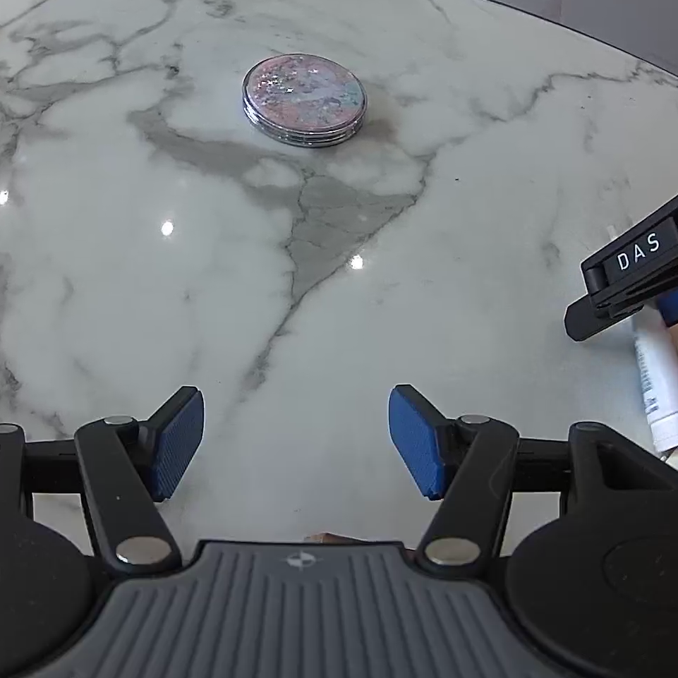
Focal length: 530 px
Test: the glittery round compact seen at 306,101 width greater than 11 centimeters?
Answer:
no
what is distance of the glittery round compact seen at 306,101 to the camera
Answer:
approx. 27.3 centimeters
